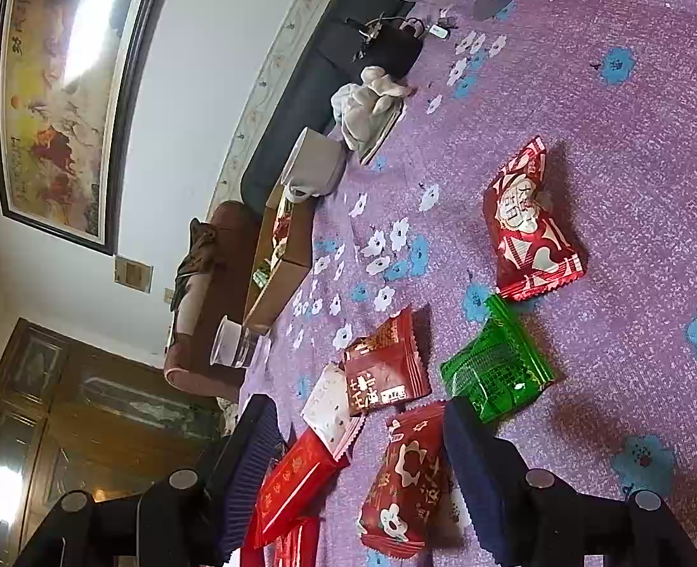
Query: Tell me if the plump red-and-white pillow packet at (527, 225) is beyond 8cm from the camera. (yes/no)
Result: Yes
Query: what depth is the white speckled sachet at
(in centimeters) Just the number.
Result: 26.1
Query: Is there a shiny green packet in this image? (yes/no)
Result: Yes
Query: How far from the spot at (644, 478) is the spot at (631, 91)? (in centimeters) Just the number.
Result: 14.6
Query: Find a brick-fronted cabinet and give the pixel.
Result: Not found
